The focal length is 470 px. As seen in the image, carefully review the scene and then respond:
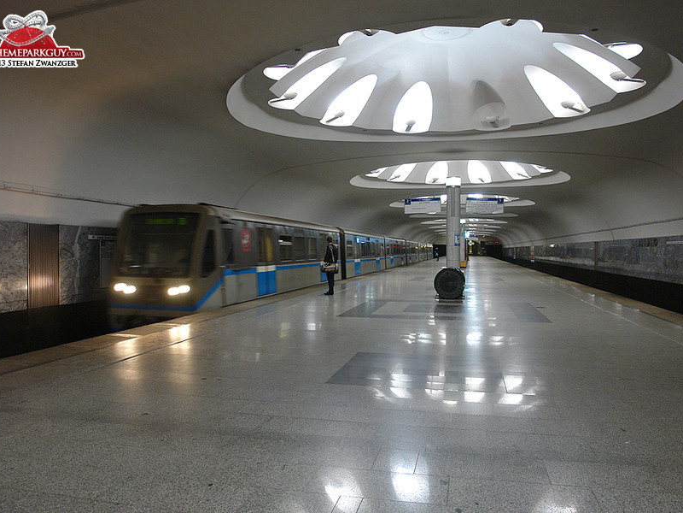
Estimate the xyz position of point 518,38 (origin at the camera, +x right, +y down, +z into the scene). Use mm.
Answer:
(3778, -4650, 10020)

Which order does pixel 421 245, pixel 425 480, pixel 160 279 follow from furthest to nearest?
pixel 421 245 → pixel 160 279 → pixel 425 480

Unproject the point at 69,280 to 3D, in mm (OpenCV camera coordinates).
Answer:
(-6048, 523, 10529)

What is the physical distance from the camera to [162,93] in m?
9.24

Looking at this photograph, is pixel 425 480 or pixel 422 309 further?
pixel 422 309

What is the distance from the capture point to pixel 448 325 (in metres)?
9.17

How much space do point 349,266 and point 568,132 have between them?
13.7 m

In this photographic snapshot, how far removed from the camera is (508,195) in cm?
2481

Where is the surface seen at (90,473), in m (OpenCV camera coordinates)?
(-1.73, 1.50, 3.27)

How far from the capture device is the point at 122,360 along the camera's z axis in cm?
644

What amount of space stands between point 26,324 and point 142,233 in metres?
2.82

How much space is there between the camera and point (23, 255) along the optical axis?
9.41m

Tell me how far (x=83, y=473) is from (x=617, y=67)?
11.2 metres

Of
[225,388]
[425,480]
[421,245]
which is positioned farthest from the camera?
[421,245]

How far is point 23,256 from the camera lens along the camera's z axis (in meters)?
9.41

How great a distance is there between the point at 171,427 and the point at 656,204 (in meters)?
17.0

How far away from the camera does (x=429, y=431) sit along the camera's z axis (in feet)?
13.0

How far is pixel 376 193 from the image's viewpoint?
2439 centimetres

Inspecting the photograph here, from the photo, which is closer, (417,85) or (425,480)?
(425,480)

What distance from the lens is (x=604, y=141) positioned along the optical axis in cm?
1242

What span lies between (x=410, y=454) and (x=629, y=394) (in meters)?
2.83

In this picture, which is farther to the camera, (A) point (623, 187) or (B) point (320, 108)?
(A) point (623, 187)

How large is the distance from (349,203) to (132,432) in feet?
77.2
